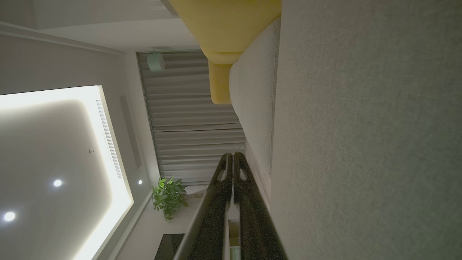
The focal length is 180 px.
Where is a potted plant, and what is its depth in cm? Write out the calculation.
Position in the image: (169, 193)
Endpoints: (154, 208), (182, 185)
Size in pixels = √((182 − 154)² + (208 − 185)²) = 36 px
Real size ≈ 67.3 cm
Distance = focal length × real size ÷ size in pixels = 180 × 67.3 ÷ 36 = 336.5 cm
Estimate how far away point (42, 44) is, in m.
1.812
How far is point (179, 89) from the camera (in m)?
3.643
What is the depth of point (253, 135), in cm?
77.9
